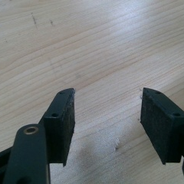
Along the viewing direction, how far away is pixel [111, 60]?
17.8 cm
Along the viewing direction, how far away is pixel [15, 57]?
19.3 cm
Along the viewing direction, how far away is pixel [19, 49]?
20.0 cm
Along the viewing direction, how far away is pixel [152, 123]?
8.8 cm
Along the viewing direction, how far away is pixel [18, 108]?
15.8 cm
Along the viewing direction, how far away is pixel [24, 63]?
18.8 cm
